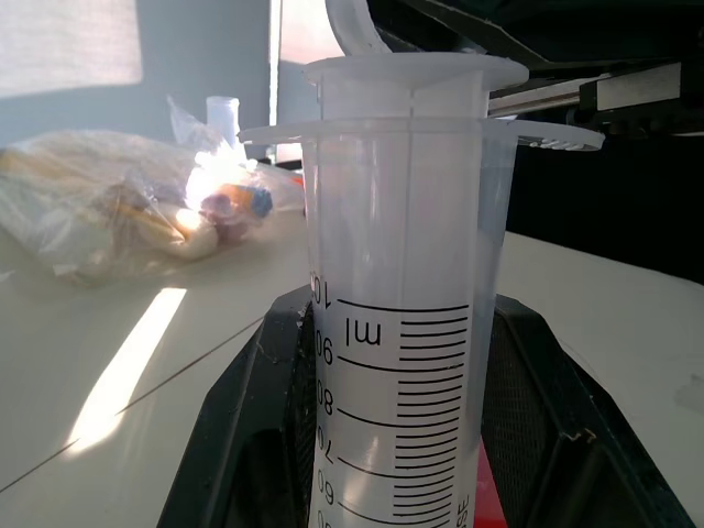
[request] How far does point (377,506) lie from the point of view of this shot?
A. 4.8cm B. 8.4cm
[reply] B
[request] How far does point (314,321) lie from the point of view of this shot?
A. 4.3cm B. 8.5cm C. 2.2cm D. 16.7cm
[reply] B
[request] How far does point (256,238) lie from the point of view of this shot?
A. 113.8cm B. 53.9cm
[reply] B
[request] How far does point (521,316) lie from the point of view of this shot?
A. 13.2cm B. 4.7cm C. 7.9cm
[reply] C
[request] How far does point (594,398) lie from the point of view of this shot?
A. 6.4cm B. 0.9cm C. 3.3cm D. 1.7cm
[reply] A
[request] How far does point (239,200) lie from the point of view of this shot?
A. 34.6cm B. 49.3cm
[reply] B
